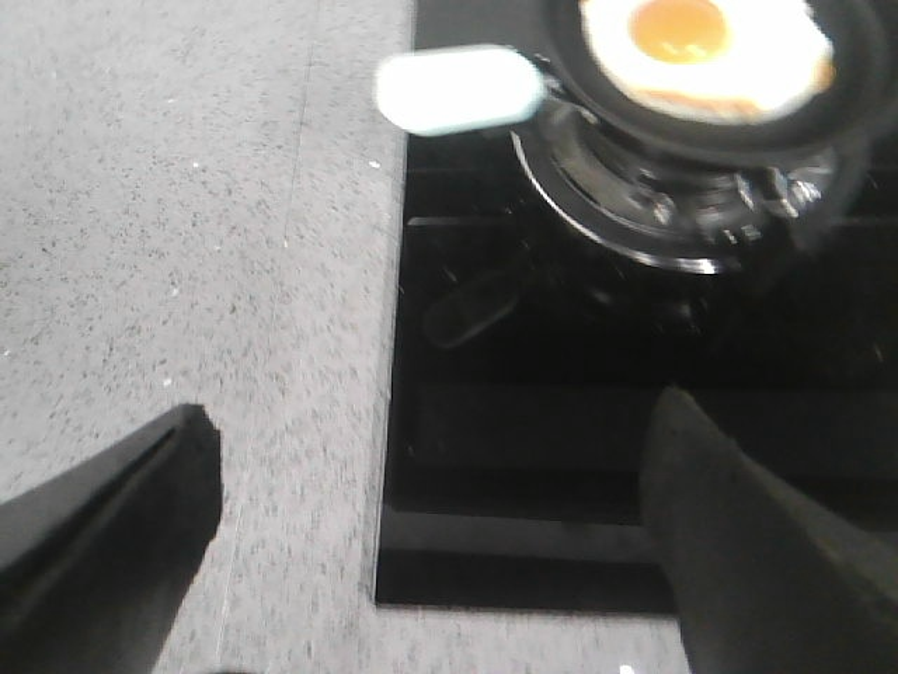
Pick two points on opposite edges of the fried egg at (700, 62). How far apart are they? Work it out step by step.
True size ≈ 10.0 cm
Edges: (598, 62), (831, 62)
Size in the image = 831 - 598 = 233 px
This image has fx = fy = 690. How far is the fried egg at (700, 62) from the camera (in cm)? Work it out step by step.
Distance = focal length * true size / size in the image = 690 * 10.0 / 233 = 29.6 cm
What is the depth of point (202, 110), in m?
0.393
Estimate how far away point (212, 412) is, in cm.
31.6
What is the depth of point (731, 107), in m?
0.292
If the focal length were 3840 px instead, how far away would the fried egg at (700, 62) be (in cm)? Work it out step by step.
Distance = focal length * true size / size in the image = 3840 * 10.0 / 233 = 164.8 cm
